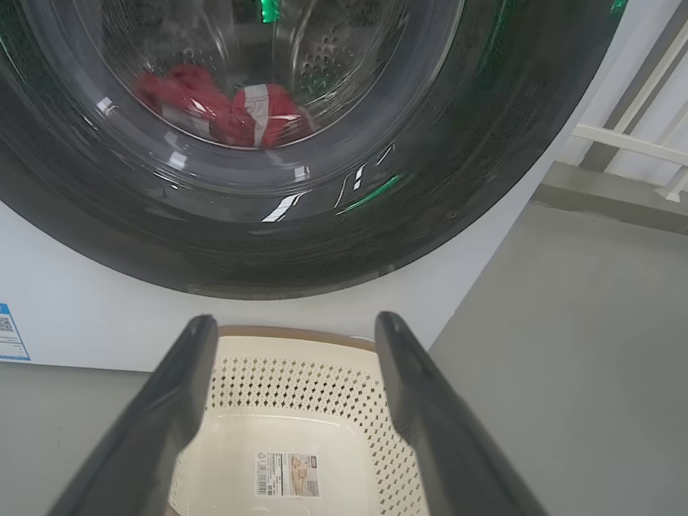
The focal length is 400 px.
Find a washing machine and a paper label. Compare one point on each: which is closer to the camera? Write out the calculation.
Washing machine: pixel (246, 148), depth ≈ 42.6 cm
Paper label: pixel (285, 471), depth ≈ 52.3 cm
Depths: 42.6 < 52.3
Answer: washing machine
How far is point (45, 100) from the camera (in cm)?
30.0
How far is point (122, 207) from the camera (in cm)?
34.0
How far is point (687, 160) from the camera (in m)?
1.385
